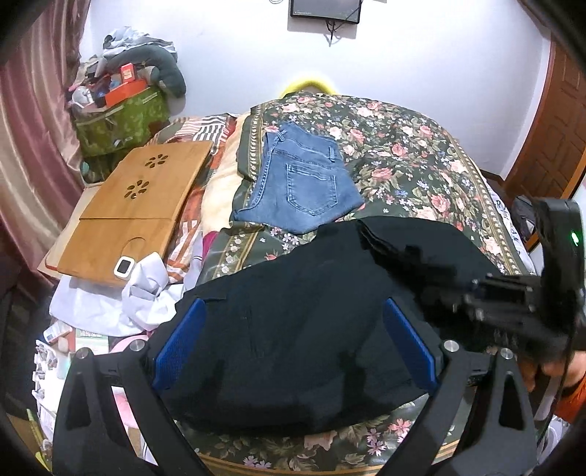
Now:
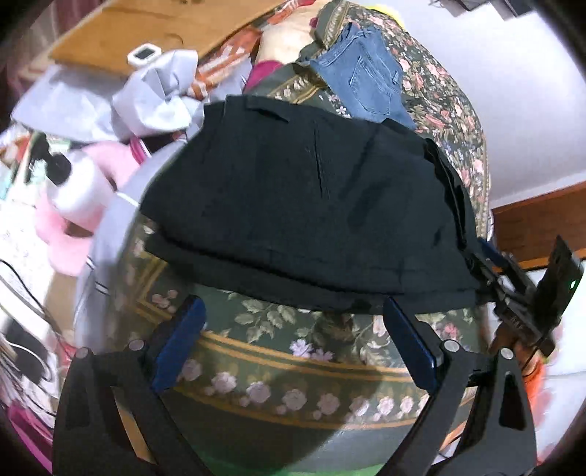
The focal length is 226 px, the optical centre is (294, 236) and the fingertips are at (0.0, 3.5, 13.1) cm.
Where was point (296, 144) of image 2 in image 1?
[232, 318]
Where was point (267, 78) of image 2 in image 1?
[208, 256]
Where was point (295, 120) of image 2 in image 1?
[230, 294]
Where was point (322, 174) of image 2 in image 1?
[255, 335]
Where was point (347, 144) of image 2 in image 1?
[275, 290]
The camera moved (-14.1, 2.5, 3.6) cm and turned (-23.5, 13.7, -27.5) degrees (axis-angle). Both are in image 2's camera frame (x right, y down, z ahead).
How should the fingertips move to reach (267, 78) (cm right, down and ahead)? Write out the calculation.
Same point in image 1: (208, 256)
Lens distortion: large, but it mostly cancels out here
Corrected for the turn = (208, 256) rotated by (23.5, -13.7, 27.5) degrees = (153, 91)
Disparity in x = 153 − 267 = -114 px
Pixels from centre = 153 − 294 = -141 px
Depth = (focal length × move right − pixels from centre × move ahead) / disparity = (226 × (-14.1) − (-141) × 3.6) / (-114) = (-3186.6 − (-507.6)) / (-114) = -2679 / (-114) = 23.5 cm
Right of the camera ≈ -3.5 cm
Down from the camera ≈ -20.1 cm
From the fingertips = (right, down, depth) − fingertips = (-3.5, -20.1, 23.5) − (0.0, 3.5, 13.1) = (-3.5, -23.6, 10.4) cm
Between the fingers? no
